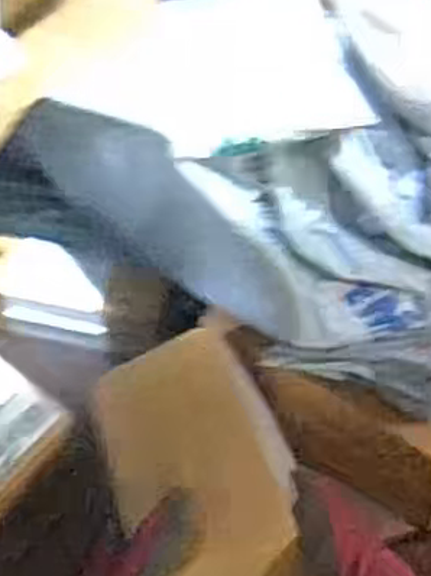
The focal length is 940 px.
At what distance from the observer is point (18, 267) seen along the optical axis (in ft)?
2.323

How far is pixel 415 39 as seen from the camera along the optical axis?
1.713ft

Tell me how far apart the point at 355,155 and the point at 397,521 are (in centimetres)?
28.7

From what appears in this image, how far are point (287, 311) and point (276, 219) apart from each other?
0.063 m

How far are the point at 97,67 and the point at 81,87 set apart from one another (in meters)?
0.015

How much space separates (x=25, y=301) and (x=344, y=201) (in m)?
0.299

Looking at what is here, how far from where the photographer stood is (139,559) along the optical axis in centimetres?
45.6

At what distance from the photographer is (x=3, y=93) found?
57.0 cm

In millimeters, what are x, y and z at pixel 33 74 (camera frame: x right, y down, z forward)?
(-109, -128, 565)

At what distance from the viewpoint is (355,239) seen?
514 millimetres

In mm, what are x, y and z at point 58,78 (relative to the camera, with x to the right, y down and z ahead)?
(-94, -125, 566)

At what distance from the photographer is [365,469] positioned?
663mm

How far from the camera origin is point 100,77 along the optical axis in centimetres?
56.7

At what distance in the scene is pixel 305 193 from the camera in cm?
48.8

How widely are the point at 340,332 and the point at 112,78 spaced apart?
0.670 ft

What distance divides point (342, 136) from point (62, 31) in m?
0.196

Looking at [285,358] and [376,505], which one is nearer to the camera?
[285,358]

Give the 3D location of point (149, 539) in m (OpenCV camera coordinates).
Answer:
(-0.032, 0.124, 0.459)

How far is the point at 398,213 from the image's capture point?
1.642ft
